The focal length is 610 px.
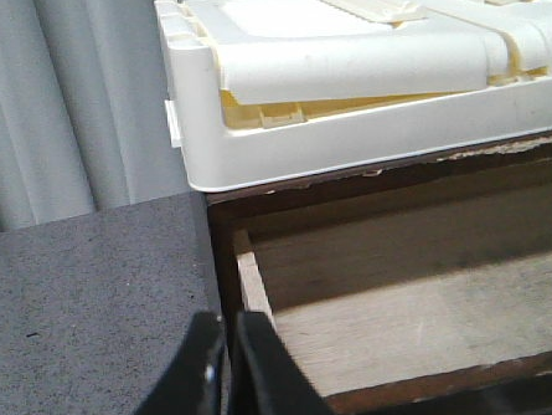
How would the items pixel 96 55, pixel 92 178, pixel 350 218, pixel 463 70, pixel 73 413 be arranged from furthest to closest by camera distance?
1. pixel 92 178
2. pixel 96 55
3. pixel 73 413
4. pixel 350 218
5. pixel 463 70

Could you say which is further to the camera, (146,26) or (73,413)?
(146,26)

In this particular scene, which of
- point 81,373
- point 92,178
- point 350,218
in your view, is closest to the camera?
point 350,218

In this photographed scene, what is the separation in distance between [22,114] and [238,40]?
513mm

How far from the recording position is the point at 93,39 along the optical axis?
72.5cm

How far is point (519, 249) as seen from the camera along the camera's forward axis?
379 millimetres

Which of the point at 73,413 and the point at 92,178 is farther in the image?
the point at 92,178

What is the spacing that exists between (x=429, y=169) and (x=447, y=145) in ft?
0.055

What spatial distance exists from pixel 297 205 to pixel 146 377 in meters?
0.277

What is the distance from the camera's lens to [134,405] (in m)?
0.482

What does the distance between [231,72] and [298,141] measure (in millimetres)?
47

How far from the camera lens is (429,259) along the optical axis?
37.7 centimetres

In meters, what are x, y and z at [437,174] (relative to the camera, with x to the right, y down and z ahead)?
(0.080, -0.017, 0.314)

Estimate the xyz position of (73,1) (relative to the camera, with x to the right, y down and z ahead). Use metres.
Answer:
(-0.241, -0.244, 0.706)

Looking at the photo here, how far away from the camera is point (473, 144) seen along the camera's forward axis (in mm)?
319

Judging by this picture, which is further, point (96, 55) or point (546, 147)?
point (96, 55)

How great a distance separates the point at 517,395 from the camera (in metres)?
0.203

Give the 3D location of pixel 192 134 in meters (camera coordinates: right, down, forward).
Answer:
(-0.040, -0.035, 0.293)

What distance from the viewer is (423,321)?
32.9cm

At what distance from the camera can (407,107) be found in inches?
11.98

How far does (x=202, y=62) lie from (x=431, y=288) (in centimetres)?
17.9

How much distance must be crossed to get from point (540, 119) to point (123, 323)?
411 millimetres

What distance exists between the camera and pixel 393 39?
30.3 centimetres
